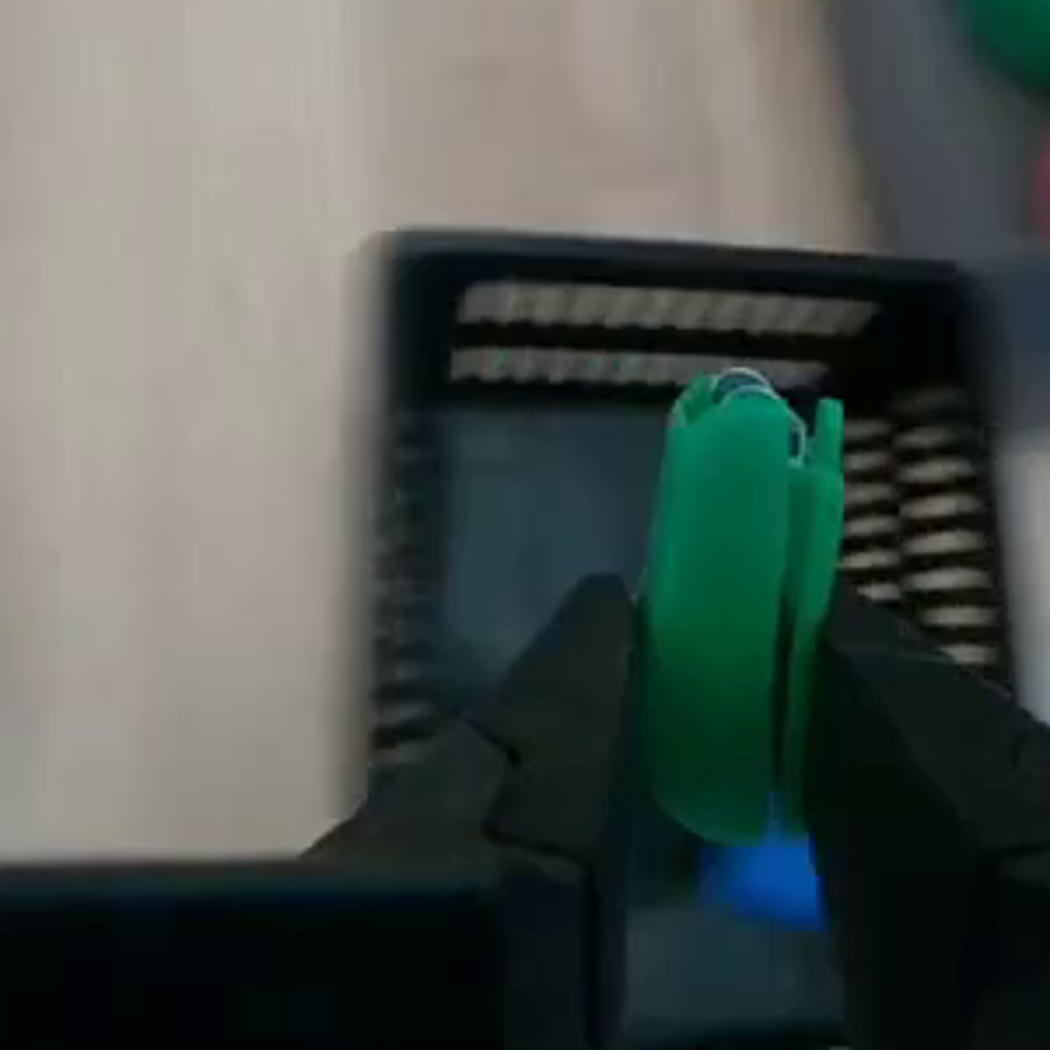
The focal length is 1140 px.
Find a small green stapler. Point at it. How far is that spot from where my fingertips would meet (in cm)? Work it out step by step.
Where the fingertips would meet: at (727, 630), depth ~ 10.9 cm
Small green stapler: at (733, 568), depth ~ 9.0 cm
Forward = object depth - fingertip depth = 9.0 - 10.9 = -1.9 cm
Right of the fingertips ~ -0.1 cm
Down from the fingertips ~ -0.8 cm
Distance = sqrt(forward**2 + right**2 + down**2) = sqrt((-1.9)**2 + (-0.1)**2 + (-0.8)**2) = 2.1 cm
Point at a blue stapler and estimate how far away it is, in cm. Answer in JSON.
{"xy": [768, 869], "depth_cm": 20.7}
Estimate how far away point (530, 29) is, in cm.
26.1
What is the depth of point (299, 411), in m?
0.229
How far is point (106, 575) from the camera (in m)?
0.214
